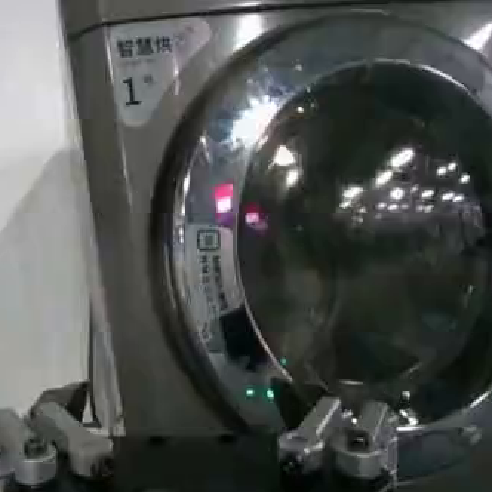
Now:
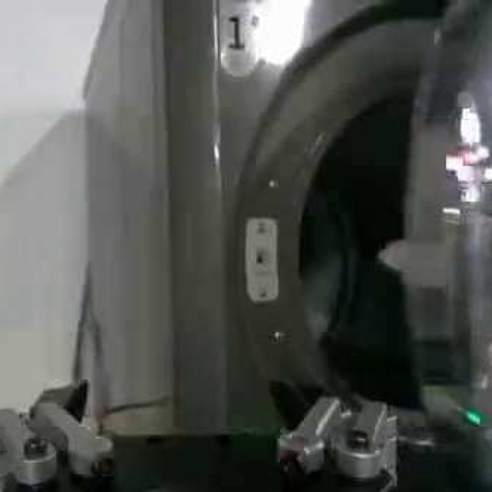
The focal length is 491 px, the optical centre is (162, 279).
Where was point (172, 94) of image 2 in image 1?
[88, 149]
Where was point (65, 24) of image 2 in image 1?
[45, 74]
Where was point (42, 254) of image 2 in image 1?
[47, 283]
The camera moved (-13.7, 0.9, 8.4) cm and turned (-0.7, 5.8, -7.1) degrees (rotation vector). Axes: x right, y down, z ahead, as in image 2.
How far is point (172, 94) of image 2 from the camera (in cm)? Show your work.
Same point in image 1: (88, 149)
Lens distortion: small
Corrected for the turn = (88, 149) rotated by (0.7, -5.8, 7.1) degrees = (54, 129)
Parallax in x = 54 - 172 = -118 px
Pixels from centre = 54 - 162 = -108 px
Depth = (focal length * move right - pixels from centre * move ahead) / parallax = (491 * (-13.7) - (-108) * 8.4) / (-118) = (-6726.7 - (-907.2)) / (-118) = -5819.5 / (-118) = 49.3 cm
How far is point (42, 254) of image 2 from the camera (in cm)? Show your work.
Same point in image 1: (47, 283)
Lens distortion: small
Corrected for the turn = (47, 283) rotated by (0.7, -5.8, 7.1) degrees = (-6, 259)
Parallax in x = -6 - 42 = -48 px
Pixels from centre = -6 - 162 = -168 px
Depth = (focal length * move right - pixels from centre * move ahead) / parallax = (491 * (-13.7) - (-168) * 8.4) / (-48) = (-6726.7 - (-1411.2)) / (-48) = -5315.5 / (-48) = 110.7 cm
